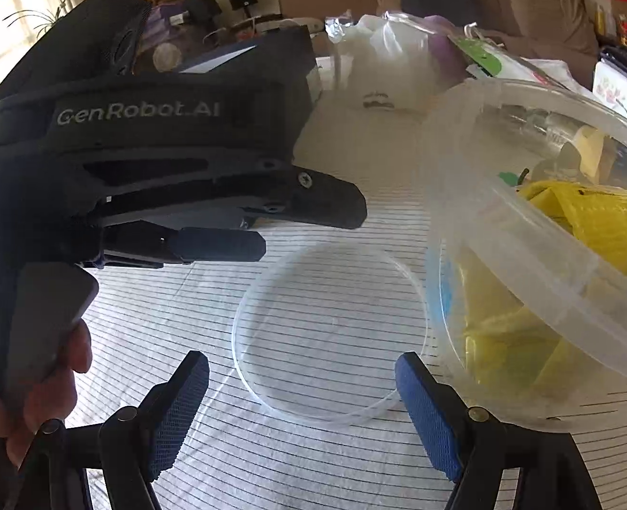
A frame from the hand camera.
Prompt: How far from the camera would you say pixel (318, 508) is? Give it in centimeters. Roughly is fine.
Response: 9 cm

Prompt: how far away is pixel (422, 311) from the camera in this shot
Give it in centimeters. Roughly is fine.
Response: 14 cm

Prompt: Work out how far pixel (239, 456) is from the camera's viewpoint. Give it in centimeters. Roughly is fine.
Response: 11 cm

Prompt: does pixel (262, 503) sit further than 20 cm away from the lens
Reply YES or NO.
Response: NO

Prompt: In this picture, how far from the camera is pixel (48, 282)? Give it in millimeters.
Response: 64 mm

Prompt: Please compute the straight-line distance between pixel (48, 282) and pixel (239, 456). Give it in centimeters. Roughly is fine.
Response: 11 cm

